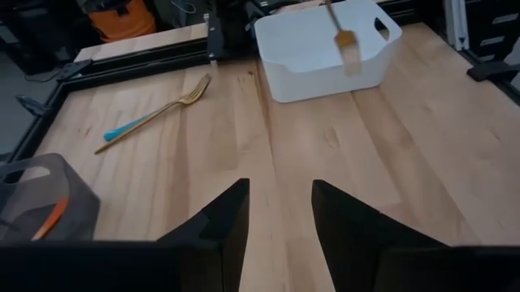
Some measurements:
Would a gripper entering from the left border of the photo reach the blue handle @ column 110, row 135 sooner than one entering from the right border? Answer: yes
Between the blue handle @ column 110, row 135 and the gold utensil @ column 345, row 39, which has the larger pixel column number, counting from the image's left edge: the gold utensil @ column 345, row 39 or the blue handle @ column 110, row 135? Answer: the gold utensil
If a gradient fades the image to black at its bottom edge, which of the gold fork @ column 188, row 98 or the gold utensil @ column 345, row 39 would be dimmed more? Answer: the gold fork
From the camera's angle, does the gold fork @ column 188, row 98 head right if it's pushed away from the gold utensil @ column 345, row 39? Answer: no
